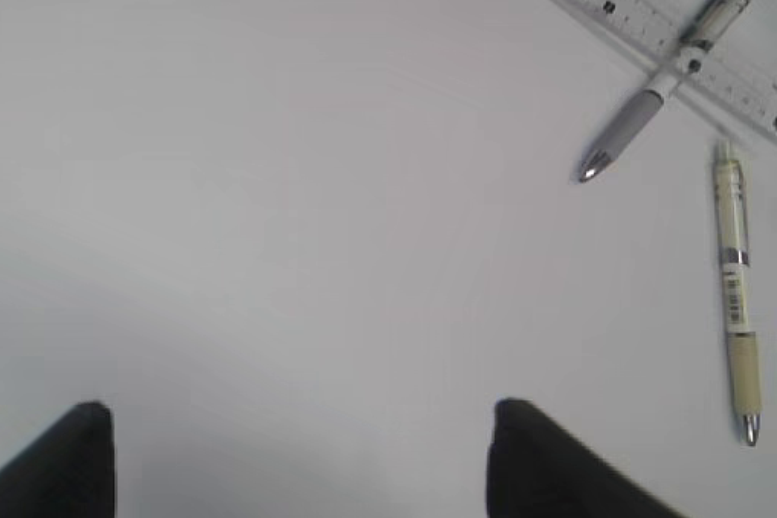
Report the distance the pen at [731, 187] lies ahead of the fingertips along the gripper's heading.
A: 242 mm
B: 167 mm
A: 242 mm
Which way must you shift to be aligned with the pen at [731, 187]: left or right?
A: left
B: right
B: right
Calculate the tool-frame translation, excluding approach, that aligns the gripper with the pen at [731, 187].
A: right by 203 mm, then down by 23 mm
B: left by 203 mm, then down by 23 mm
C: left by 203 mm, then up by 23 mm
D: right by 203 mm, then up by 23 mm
A: right by 203 mm, then down by 23 mm
